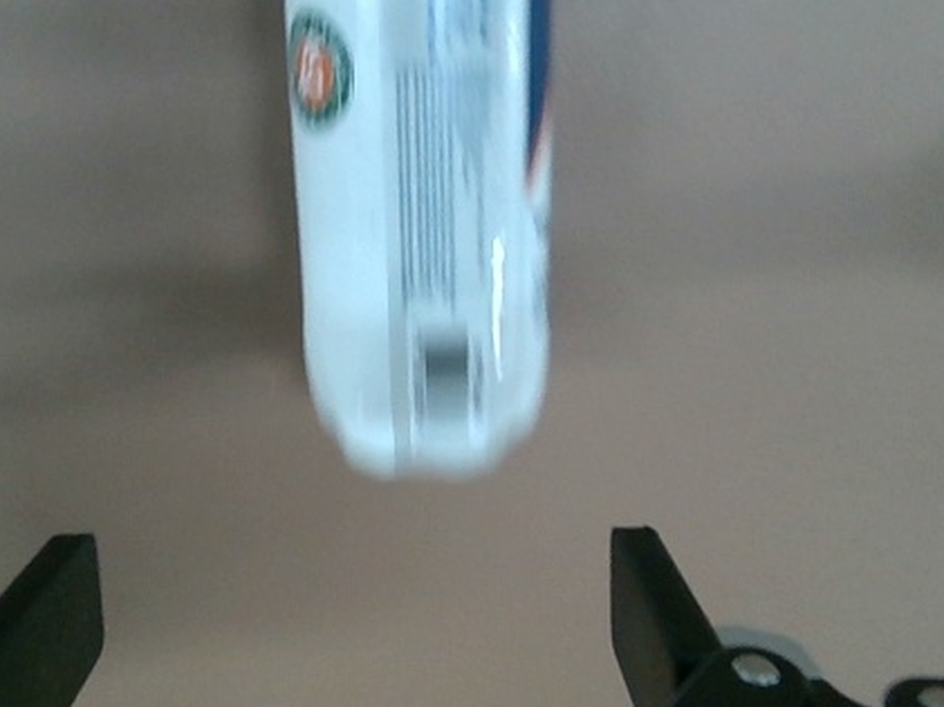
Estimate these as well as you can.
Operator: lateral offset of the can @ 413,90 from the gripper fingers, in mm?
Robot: Right by 11 mm
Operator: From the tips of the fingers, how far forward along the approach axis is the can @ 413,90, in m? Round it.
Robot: Approx. 0.06 m
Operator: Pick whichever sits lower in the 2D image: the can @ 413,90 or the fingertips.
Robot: The fingertips
